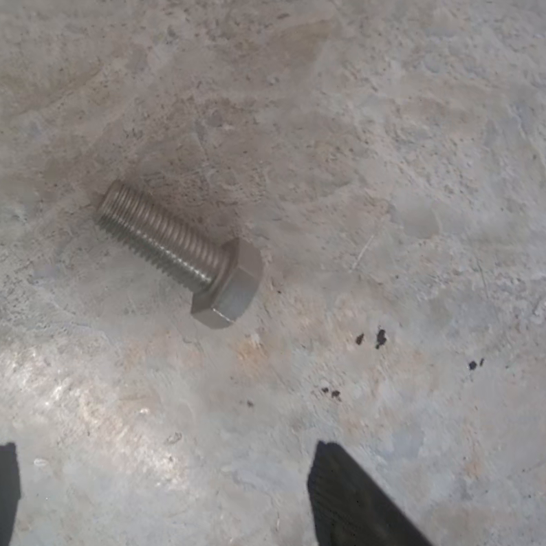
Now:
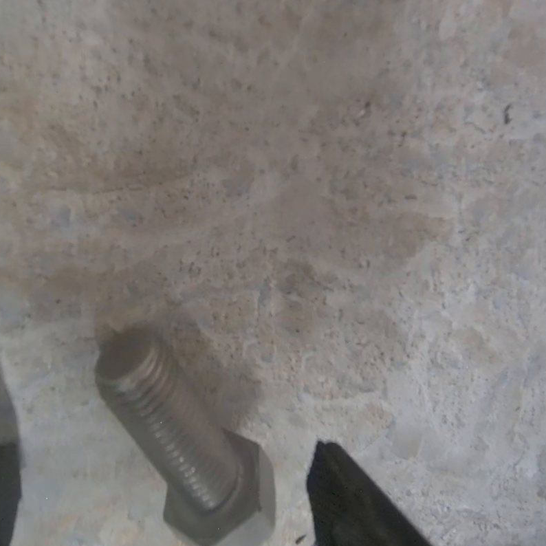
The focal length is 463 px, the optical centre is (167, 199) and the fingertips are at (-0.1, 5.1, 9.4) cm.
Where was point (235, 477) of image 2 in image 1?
[222, 259]
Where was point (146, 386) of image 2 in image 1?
[117, 206]
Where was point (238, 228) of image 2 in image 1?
[154, 92]
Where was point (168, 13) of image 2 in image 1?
out of view
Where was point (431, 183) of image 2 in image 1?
out of view
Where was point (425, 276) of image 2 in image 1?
[338, 70]
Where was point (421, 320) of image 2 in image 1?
[360, 107]
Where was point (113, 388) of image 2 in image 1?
[100, 215]
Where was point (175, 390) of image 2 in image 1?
[141, 206]
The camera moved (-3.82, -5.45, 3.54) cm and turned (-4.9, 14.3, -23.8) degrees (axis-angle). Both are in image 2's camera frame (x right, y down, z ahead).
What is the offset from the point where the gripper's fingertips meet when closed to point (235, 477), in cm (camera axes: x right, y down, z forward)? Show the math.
Same point in image 1: (222, 259)
Lens distortion: small
With the camera's turn undone = (222, 259) rotated by (4.9, -14.3, 23.8) degrees = (88, 214)
Shift in y = 214 - 477 = -263 px
Pixels from centre = 214 - 199 = 15 px
Depth = (focal length * move down - pixels from centre * move ahead) / shift = (463 * (-5.45) - 15 * 3.54) / (-263) = (-2523.35 - 53.1) / (-263) = -2576.45 / (-263) = 9.8 cm
Right of the camera: about 1.5 cm
Down from the camera: about 5.5 cm
From the fingertips = (right, down, depth) - fingertips = (1.5, 5.5, 9.8) - (-0.1, 5.1, 9.4) = (1.6, 0.4, 0.4) cm
Would the fingertips close on that exact spot? yes
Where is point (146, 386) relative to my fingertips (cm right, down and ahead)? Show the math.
Same point in image 1: (117, 206)
Lens distortion: small
With the camera's turn undone = (117, 206) rotated by (4.9, -14.3, 23.8) degrees = (7, 120)
Shift in y = 120 - 386 = -266 px
Pixels from centre = 120 - 199 = -79 px
Depth = (focal length * move down - pixels from centre * move ahead) / shift = (463 * (-5.45) - (-79) * 3.54) / (-266) = (-2523.35 - (-279.66)) / (-266) = -2243.69 / (-266) = 8.4 cm
Right of the camera: about -0.4 cm
Down from the camera: about 3.2 cm
From the fingertips = (right, down, depth) - fingertips = (-0.4, 3.2, 8.4) - (-0.1, 5.1, 9.4) = (-0.3, -1.9, -1.0) cm
Would the fingertips close on that exact spot? no
